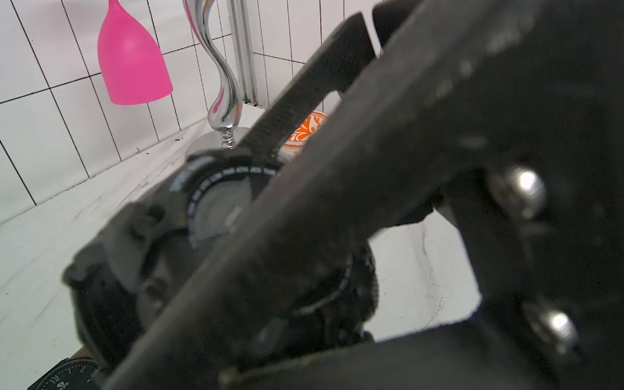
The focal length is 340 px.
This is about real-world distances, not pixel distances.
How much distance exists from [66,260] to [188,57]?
16.28 inches

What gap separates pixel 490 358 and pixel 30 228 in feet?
1.849

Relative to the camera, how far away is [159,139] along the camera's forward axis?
68.0 cm

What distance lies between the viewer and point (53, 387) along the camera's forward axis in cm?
22.8

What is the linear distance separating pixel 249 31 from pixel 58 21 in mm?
377

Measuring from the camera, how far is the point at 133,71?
458mm

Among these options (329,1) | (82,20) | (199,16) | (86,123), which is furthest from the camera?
(329,1)

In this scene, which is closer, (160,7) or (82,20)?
(82,20)

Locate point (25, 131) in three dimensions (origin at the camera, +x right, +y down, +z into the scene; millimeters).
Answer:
(-401, -87, 501)

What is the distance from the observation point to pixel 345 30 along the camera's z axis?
93 mm

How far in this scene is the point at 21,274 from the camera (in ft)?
1.343

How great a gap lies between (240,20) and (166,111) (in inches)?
10.26

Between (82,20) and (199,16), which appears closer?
(199,16)

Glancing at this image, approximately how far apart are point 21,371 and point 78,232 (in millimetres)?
166

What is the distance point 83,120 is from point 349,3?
0.495 meters

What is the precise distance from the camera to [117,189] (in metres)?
0.521

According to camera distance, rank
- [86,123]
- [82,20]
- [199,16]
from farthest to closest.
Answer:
[86,123] > [82,20] > [199,16]

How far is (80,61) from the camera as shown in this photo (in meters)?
0.524

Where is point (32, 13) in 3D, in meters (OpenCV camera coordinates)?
(-0.372, -0.229, 0.458)

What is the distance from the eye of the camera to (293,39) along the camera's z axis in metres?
0.713

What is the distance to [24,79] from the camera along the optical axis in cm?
47.8

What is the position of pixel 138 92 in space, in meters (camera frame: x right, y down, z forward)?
(-0.236, -0.134, 0.470)

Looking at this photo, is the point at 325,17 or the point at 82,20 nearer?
the point at 82,20
